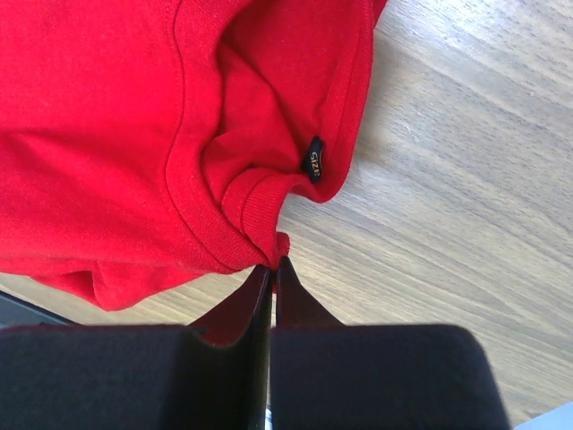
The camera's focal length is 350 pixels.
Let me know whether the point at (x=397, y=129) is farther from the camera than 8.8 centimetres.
yep

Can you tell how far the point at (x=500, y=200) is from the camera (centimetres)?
I'd estimate 16 centimetres.

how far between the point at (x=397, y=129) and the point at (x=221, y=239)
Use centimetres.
approx 9 centimetres

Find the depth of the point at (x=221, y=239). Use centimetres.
16 centimetres or so.

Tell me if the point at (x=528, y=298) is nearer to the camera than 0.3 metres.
yep

